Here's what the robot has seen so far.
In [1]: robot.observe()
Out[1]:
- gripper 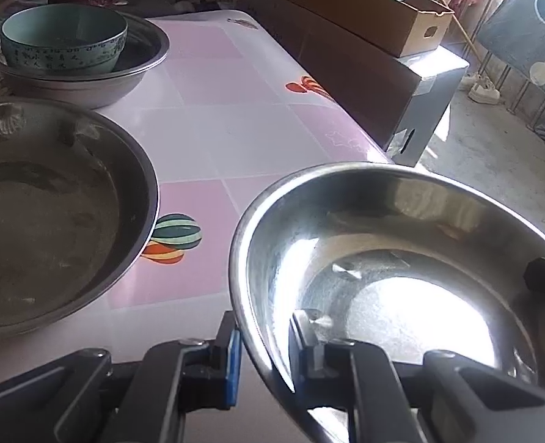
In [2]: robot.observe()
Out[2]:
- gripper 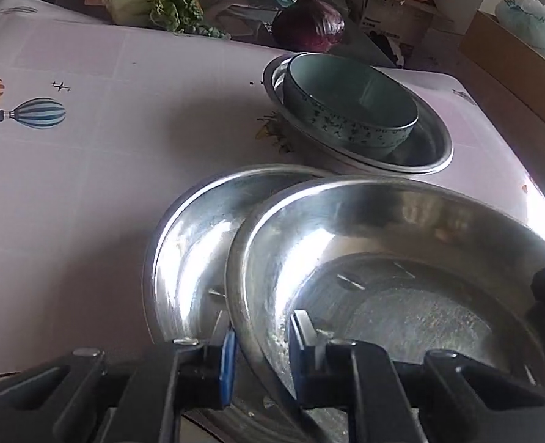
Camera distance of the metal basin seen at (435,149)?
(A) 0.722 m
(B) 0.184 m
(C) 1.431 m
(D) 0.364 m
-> D
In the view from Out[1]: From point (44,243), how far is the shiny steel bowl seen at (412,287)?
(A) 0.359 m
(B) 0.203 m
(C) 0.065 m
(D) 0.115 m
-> B
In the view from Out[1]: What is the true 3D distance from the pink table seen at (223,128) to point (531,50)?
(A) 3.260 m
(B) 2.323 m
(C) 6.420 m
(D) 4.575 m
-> B
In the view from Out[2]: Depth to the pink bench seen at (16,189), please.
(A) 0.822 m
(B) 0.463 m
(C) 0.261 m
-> C
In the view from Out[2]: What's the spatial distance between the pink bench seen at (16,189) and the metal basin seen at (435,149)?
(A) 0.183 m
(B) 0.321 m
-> B
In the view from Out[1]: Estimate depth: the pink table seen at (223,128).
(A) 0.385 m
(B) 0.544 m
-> A
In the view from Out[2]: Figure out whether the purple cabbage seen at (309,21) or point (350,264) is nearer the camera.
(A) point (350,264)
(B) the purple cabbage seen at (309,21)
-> A
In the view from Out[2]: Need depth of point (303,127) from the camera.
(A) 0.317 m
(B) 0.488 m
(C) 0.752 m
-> A
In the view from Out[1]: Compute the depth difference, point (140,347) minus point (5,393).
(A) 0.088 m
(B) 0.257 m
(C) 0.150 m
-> C
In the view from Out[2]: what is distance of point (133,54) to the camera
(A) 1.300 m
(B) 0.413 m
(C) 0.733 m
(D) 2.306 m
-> B
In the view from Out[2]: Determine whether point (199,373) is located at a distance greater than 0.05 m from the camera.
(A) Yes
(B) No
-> A
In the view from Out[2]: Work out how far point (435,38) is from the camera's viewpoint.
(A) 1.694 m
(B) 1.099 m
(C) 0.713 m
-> B
